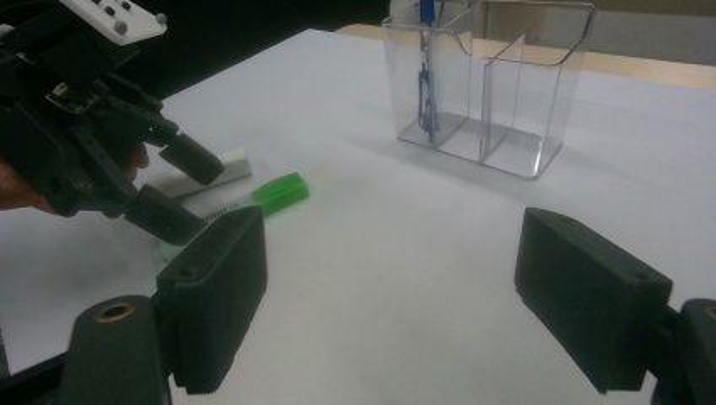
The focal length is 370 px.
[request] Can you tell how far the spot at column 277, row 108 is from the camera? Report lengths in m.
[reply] Somewhere near 0.419 m.
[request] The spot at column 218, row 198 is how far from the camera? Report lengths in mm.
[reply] Roughly 312 mm from the viewpoint.
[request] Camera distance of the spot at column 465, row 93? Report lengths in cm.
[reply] Roughly 25.5 cm from the viewpoint.
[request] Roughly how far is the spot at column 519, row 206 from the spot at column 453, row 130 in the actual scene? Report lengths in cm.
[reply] Around 7.7 cm, point to point.
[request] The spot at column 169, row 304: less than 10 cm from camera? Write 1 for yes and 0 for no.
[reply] 1
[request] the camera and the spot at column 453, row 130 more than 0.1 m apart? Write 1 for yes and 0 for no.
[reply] 1
